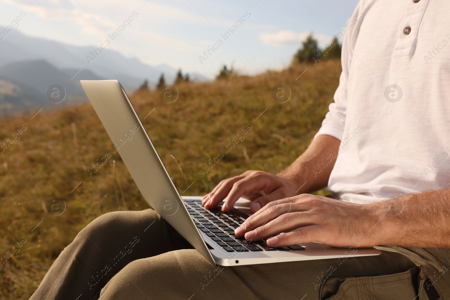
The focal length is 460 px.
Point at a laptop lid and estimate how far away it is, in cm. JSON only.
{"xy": [142, 158], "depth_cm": 47.9}
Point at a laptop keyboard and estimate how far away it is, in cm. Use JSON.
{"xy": [226, 228], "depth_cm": 55.7}
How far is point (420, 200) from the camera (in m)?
0.530
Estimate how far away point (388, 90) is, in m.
0.661
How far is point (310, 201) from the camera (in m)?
0.508
